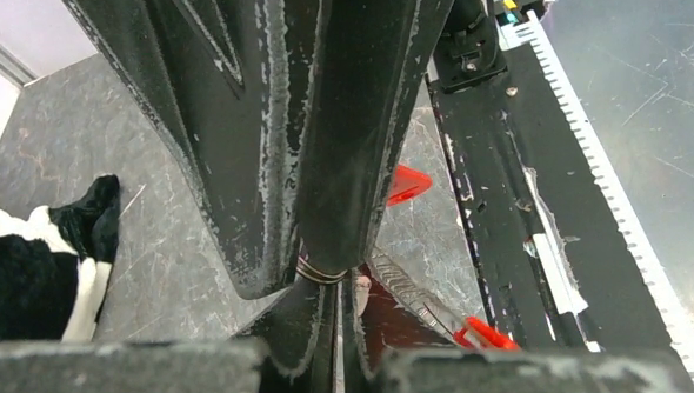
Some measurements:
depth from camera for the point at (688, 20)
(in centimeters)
It's 47.4cm away.
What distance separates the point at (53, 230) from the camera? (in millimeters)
Close to 559mm.
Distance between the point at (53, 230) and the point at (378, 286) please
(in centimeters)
Roughly 56.1cm.
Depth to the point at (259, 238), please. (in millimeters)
The camera is 85mm from the point at (259, 238).
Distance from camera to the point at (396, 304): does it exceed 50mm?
yes
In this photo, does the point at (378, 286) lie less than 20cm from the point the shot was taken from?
yes
